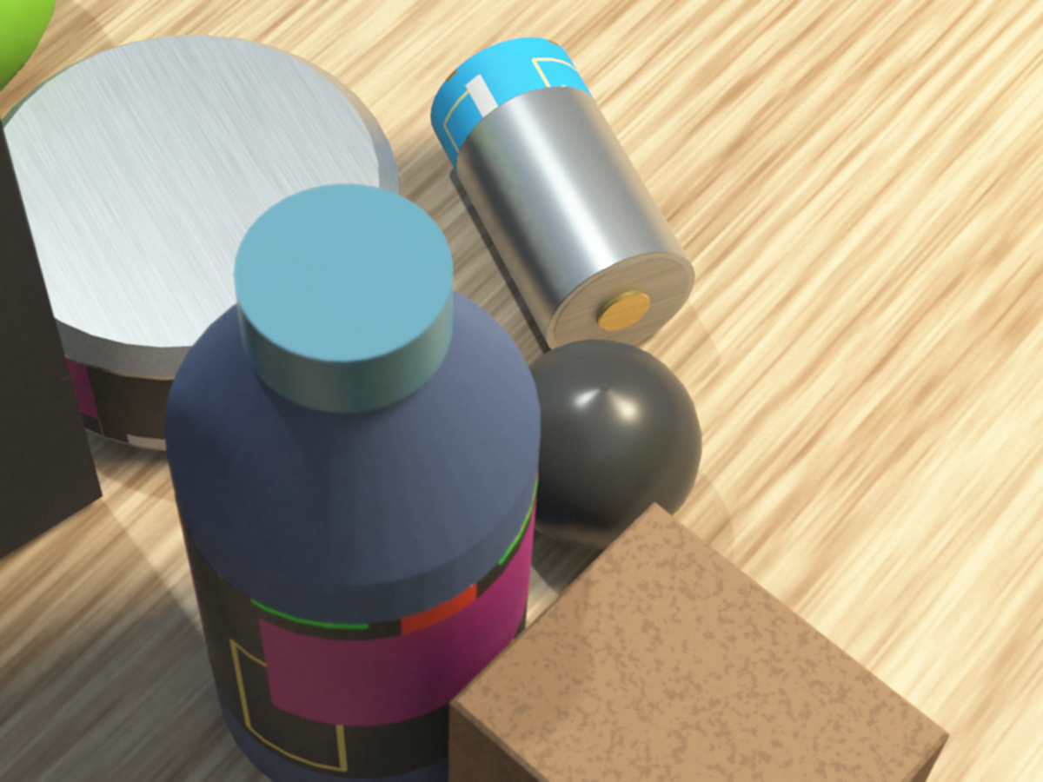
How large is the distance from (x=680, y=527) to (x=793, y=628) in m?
0.025

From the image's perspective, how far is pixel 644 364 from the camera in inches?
15.24

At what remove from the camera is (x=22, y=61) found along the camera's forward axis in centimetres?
44.1

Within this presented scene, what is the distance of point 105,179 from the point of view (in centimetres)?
40.9

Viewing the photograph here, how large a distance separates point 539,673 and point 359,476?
5.2 cm

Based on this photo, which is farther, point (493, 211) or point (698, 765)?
point (493, 211)

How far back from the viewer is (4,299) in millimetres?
343

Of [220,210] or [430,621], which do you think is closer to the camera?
[430,621]

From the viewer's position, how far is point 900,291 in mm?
444

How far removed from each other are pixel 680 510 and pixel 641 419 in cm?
4.0

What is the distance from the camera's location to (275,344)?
280mm

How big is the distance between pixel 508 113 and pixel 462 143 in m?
0.013

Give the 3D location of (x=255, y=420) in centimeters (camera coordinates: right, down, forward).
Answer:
(-3.8, 0.4, 29.7)

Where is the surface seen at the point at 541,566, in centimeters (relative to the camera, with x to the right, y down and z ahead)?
(0.4, 3.4, 40.5)

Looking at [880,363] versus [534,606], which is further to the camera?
[880,363]

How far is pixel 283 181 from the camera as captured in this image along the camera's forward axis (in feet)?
1.345

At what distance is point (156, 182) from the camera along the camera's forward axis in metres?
0.409
